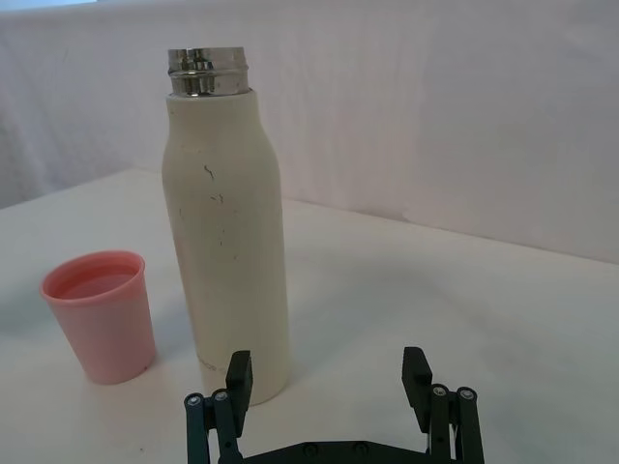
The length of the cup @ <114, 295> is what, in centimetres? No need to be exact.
10 cm
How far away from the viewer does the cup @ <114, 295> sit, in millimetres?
251 mm
